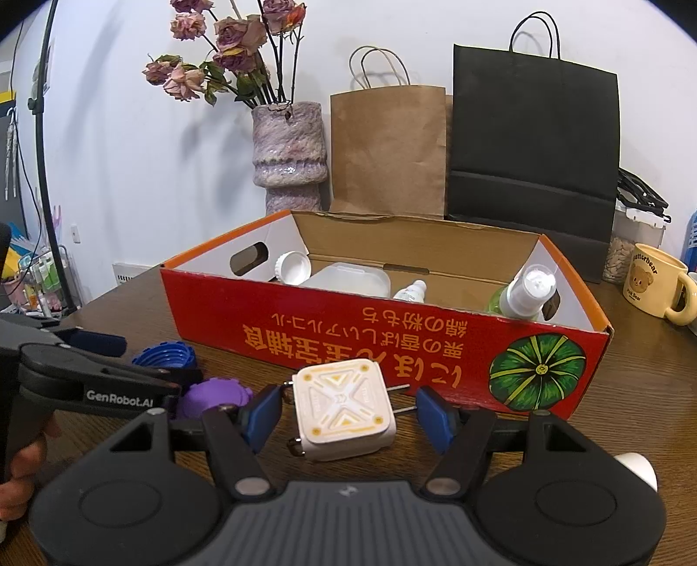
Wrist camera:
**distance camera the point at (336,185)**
The z-distance from the camera to the point at (336,185) is 574 millimetres.

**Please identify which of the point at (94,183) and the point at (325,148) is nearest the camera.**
Comparing the point at (94,183) with the point at (325,148), the nearer to the camera is the point at (325,148).

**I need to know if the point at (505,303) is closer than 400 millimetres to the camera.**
Yes.

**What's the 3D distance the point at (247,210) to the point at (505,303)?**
A straight line from the point at (247,210) to the point at (505,303) would be 675 millimetres long.

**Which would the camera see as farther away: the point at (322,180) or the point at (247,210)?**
Comparing the point at (247,210) and the point at (322,180), the more distant object is the point at (247,210).

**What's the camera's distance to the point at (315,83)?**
In this image, the depth of the point at (315,83) is roughly 553 millimetres.

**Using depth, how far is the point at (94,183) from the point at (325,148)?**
In the real scene, the point at (94,183) and the point at (325,148) are separated by 1028 millimetres, point to point.

